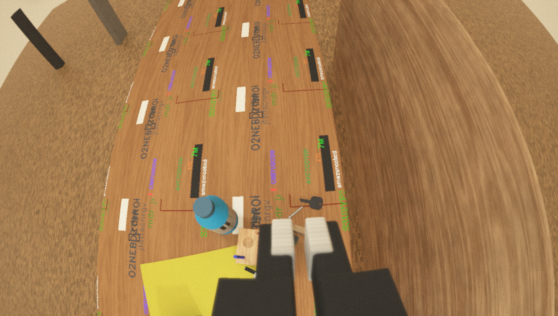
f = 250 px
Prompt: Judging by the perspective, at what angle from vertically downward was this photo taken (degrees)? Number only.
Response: 24

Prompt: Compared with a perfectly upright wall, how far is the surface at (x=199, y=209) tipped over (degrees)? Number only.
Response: 90

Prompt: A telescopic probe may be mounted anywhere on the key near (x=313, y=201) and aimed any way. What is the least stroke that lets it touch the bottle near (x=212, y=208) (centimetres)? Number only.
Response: 12

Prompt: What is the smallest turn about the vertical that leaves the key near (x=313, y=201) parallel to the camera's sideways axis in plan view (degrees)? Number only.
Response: 14

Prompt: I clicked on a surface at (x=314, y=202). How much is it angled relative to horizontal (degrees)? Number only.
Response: 0

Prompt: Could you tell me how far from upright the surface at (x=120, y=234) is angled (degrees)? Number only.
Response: 90

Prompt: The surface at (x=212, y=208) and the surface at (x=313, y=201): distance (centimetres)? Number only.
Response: 19

